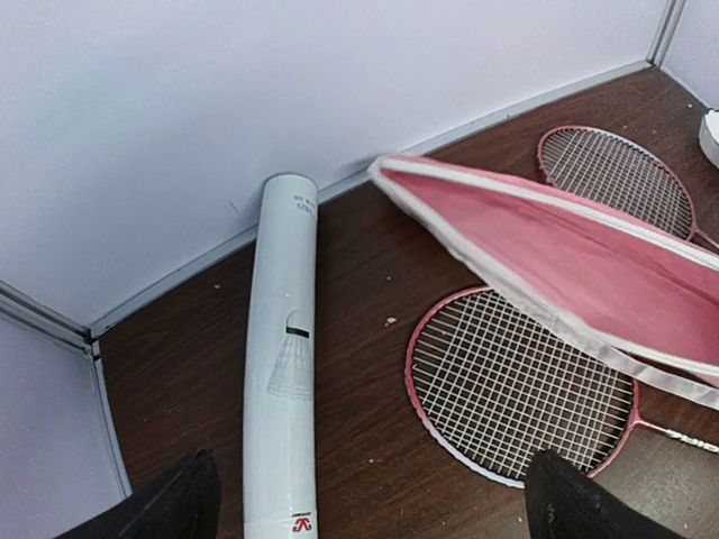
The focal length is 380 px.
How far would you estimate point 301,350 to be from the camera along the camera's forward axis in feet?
1.09

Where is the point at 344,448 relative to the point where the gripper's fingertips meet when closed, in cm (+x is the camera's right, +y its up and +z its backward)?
(-2.5, -10.6, -24.1)

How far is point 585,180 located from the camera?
1.393 ft

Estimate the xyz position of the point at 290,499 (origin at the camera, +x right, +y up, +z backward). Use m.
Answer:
(-0.064, -0.177, -0.269)

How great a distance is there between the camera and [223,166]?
1.259 ft

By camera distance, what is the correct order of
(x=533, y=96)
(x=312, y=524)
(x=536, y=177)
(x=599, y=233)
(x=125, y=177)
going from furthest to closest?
1. (x=533, y=96)
2. (x=536, y=177)
3. (x=599, y=233)
4. (x=125, y=177)
5. (x=312, y=524)

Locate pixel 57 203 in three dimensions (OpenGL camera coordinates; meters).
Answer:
(-0.324, 0.081, -0.296)

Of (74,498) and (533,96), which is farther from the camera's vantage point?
(533,96)

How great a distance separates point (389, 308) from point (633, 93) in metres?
0.58

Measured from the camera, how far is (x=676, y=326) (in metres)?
0.31

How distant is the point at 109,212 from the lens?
0.34 m

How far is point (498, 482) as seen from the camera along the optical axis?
0.986 feet

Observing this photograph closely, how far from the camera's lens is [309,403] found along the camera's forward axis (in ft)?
1.06

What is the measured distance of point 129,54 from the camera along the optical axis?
0.24 meters

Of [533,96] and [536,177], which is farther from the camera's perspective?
[533,96]

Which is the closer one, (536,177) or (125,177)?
(125,177)

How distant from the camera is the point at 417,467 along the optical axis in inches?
12.54

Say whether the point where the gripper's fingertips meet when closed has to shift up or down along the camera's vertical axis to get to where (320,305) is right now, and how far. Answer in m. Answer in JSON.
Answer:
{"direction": "up", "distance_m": 0.026}

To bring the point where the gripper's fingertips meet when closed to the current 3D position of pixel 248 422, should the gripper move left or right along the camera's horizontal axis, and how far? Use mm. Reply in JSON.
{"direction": "left", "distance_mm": 104}

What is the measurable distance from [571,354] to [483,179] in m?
0.20

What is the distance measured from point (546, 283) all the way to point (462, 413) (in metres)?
0.16

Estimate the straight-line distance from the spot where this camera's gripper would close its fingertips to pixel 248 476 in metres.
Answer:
0.24

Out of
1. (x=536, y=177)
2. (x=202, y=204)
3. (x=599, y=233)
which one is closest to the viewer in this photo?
(x=599, y=233)

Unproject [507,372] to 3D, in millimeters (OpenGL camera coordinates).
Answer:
(132, -87, -340)

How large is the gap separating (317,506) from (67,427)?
12.61 inches

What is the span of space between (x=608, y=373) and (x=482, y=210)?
222 mm

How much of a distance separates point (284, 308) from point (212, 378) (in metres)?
0.13
